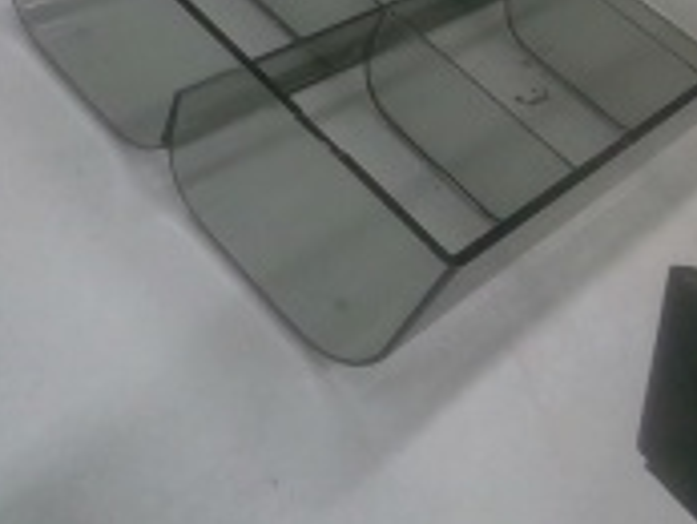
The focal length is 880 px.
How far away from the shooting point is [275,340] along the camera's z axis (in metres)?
0.170

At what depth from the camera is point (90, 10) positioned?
0.555 feet

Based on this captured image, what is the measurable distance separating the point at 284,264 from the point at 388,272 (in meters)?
0.027

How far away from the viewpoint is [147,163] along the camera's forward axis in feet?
0.600

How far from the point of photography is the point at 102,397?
0.491ft

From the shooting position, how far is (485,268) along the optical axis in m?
0.163

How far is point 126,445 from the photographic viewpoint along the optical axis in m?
0.146

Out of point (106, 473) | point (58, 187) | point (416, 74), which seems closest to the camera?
point (106, 473)

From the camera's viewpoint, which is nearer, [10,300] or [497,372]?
[10,300]

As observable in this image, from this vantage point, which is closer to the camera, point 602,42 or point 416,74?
point 416,74

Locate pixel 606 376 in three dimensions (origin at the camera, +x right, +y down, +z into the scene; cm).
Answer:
(5.2, 2.4, 19.5)

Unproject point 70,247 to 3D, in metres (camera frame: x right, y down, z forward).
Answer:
(-0.054, -0.003, 0.164)

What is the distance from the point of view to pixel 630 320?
207mm

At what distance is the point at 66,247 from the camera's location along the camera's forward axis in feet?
0.538

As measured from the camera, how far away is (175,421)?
152mm

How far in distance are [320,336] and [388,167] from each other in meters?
0.055

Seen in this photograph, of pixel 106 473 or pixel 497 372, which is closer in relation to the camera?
pixel 106 473

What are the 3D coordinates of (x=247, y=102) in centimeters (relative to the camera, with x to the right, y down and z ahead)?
(-1.7, -2.7, 14.8)

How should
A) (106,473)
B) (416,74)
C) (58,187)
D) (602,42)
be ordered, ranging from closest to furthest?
(106,473) → (58,187) → (416,74) → (602,42)

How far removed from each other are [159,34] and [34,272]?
5.0 centimetres

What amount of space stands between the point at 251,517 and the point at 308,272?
0.044 metres

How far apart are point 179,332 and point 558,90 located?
13.4 cm

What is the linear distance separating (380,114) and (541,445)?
0.278 ft
